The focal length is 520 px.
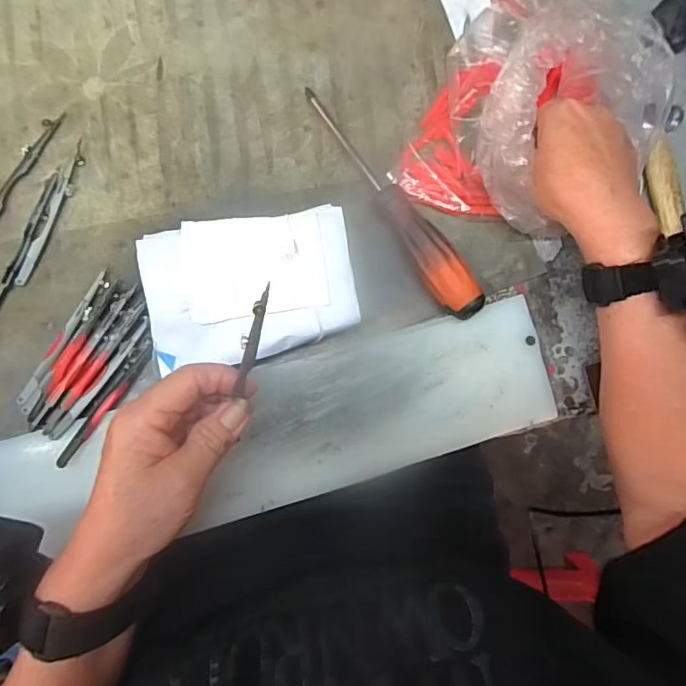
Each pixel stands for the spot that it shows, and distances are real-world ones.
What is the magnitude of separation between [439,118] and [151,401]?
29.0cm

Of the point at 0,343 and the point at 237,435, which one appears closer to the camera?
the point at 237,435

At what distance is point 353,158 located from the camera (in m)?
0.391

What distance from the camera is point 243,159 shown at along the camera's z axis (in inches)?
15.24

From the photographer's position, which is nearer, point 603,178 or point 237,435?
point 237,435

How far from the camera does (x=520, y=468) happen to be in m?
1.041

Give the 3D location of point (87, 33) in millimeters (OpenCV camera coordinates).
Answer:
(-185, -224, 387)

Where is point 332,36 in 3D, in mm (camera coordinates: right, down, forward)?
(-8, -233, 401)

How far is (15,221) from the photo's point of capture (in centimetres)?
36.7

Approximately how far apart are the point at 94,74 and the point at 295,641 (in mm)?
397

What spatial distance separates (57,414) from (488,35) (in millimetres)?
419

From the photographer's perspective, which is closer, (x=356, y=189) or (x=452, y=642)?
(x=452, y=642)

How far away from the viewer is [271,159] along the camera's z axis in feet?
1.274

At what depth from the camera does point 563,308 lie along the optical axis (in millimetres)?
393

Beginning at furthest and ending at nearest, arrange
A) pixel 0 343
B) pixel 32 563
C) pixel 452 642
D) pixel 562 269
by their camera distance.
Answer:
pixel 562 269
pixel 0 343
pixel 32 563
pixel 452 642

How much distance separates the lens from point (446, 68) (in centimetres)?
40.2

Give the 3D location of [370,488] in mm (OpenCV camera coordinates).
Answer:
(19, 99, 352)

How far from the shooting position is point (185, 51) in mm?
391

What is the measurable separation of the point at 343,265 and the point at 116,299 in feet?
0.508

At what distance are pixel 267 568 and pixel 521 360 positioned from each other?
22.5 cm

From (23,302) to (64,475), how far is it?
0.121 metres

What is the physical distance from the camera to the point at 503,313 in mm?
379

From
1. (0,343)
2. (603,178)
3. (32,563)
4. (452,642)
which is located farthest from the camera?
(0,343)
